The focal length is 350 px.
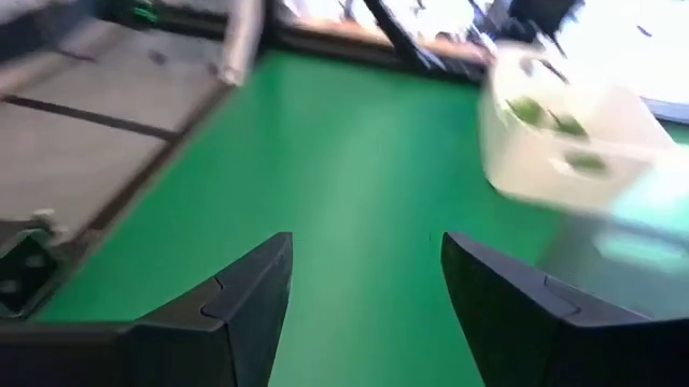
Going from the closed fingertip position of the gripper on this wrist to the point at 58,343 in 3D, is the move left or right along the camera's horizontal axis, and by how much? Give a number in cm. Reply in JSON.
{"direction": "left", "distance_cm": 4.0}

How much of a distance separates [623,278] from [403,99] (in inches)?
12.29

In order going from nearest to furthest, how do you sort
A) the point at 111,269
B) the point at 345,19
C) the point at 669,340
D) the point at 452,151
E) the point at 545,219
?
the point at 669,340 → the point at 111,269 → the point at 545,219 → the point at 452,151 → the point at 345,19

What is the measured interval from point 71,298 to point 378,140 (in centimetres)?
30.4

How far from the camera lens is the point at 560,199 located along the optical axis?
0.343m

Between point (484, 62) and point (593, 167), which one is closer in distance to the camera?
point (593, 167)

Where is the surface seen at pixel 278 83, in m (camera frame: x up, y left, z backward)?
(0.145, 0.087, -0.466)

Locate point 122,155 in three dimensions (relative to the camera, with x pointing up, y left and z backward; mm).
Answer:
(36, 215, -339)

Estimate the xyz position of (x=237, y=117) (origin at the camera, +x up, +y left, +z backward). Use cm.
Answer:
(8.5, 12.1, -40.0)

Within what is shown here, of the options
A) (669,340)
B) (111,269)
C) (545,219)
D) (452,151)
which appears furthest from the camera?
(452,151)

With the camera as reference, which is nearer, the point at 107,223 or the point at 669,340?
the point at 669,340

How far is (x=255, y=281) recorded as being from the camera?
7.3 cm

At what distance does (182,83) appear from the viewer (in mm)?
456

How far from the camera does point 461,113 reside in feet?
1.504

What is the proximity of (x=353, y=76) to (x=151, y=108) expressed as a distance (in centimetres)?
26.4

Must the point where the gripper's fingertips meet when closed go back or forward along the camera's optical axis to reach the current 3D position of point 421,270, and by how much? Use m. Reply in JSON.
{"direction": "forward", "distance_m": 0.169}

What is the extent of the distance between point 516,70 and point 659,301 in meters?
0.302

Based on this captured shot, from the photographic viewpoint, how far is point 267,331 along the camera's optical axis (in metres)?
0.080

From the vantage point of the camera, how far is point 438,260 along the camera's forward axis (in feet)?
0.939

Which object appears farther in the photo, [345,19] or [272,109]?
[345,19]

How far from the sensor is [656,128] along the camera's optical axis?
314 mm

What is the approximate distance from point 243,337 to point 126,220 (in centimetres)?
26.7

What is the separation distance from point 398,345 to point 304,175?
7.00 inches

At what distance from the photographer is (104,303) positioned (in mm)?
233

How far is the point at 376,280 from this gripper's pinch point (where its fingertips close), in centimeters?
16.6

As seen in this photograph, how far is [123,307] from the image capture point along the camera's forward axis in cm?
23.2

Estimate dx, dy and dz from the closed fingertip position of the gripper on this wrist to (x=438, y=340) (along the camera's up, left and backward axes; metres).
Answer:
(-0.082, -0.054, -0.130)
